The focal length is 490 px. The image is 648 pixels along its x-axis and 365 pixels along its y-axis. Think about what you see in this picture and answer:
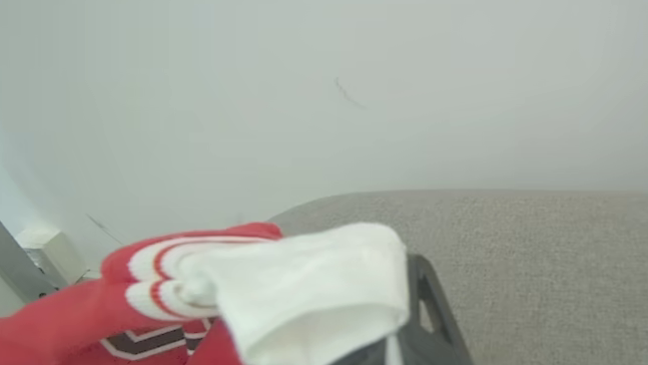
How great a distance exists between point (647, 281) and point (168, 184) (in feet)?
1.874

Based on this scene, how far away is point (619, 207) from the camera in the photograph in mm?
271

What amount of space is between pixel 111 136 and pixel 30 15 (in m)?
0.151

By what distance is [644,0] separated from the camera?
36.1 cm

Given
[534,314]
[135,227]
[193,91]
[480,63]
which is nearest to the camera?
[534,314]

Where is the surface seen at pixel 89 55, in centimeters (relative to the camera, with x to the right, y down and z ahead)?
(-25.9, -13.8, 60.3)

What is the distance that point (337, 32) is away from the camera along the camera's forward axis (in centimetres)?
47.6

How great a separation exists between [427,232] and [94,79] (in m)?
0.484

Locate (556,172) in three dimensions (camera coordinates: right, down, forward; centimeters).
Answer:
(22.1, -1.0, 44.9)

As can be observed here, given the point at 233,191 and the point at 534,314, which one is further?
the point at 233,191

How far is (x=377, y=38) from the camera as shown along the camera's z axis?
0.463 metres

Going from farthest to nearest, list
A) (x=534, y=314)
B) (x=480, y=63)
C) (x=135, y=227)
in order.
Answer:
(x=135, y=227)
(x=480, y=63)
(x=534, y=314)

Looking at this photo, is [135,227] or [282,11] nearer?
[282,11]

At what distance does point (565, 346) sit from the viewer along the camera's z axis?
18.7 cm

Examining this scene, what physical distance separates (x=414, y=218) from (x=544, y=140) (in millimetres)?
206

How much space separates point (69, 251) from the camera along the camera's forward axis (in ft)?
2.632

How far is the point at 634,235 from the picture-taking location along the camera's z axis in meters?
0.242

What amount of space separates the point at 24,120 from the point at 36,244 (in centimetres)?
18.8

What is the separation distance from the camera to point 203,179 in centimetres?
63.2

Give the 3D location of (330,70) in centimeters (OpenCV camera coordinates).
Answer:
(0.7, -10.6, 49.6)

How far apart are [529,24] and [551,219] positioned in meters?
0.201

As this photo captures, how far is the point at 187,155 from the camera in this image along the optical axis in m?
0.624

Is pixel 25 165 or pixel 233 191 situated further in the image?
pixel 25 165
